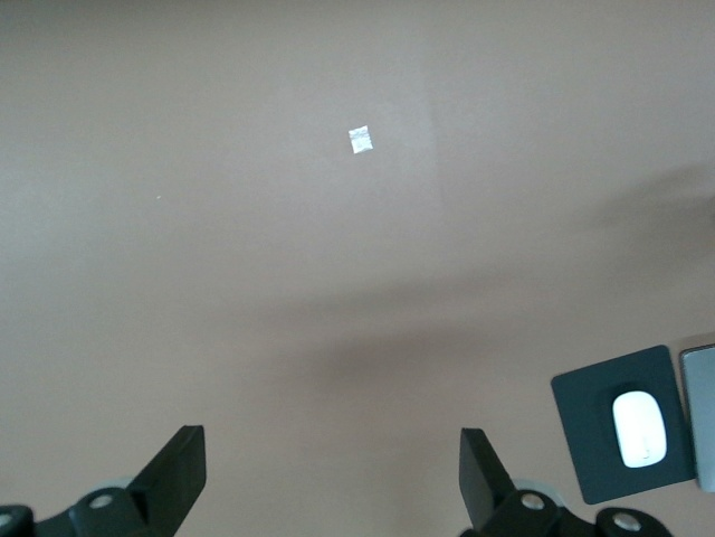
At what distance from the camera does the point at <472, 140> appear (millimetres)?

Its depth is about 544 millimetres.

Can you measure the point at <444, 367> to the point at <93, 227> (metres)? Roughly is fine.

The distance is about 0.52 metres.

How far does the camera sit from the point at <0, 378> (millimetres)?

About 630 millimetres from the camera.

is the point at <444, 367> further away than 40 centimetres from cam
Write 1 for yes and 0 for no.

1

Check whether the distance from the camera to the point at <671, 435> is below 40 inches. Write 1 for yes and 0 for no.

1

